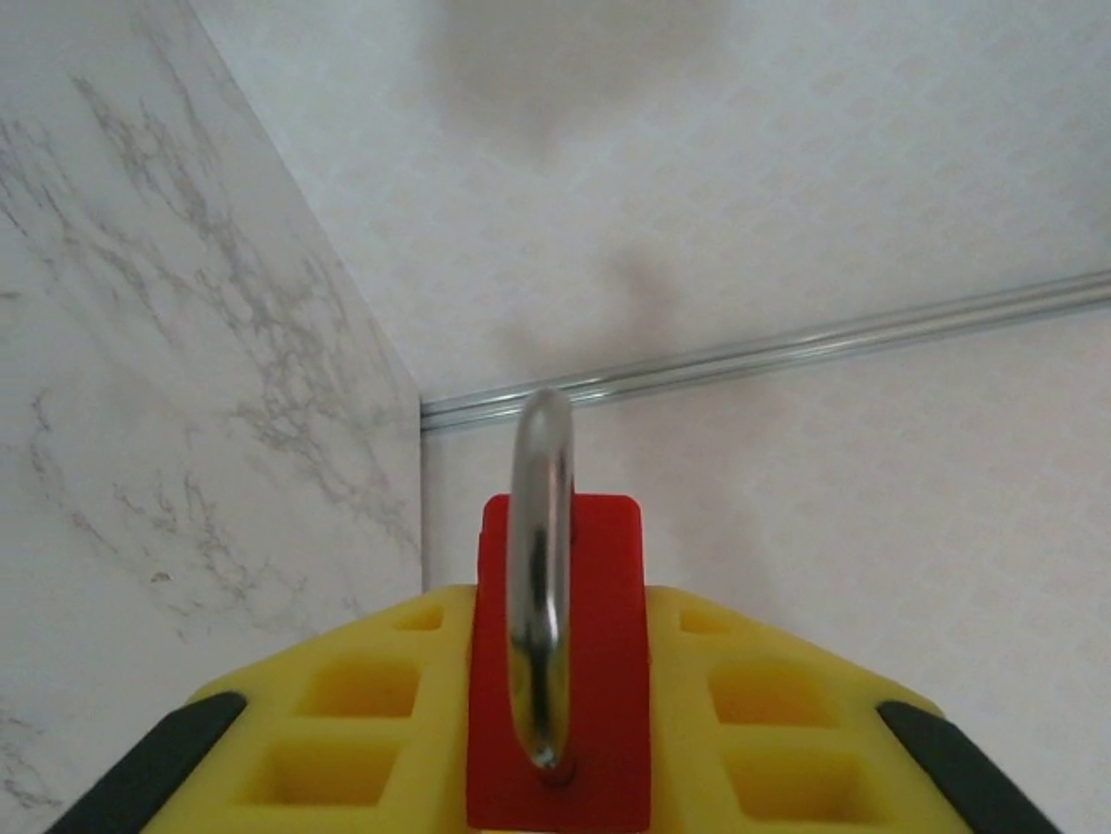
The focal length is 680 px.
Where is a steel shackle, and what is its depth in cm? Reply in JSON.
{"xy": [544, 574], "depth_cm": 6.4}
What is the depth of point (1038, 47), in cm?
57.1
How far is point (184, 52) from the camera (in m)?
0.462
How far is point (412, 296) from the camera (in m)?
0.756
